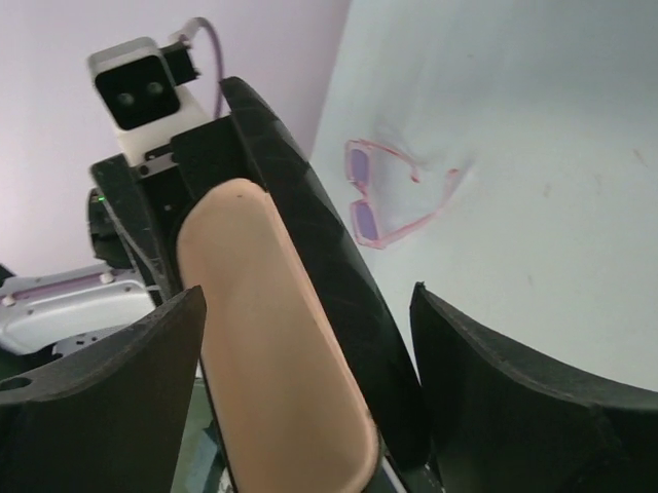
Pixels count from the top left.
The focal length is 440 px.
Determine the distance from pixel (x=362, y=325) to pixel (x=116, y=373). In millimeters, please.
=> 68 millimeters
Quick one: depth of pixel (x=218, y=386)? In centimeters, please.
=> 14.4 centimeters
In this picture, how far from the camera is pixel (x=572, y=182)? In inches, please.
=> 13.0 inches
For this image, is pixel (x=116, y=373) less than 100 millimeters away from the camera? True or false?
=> true
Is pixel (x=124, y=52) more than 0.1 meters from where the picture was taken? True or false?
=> true
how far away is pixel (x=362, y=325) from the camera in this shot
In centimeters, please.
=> 12.7 centimeters
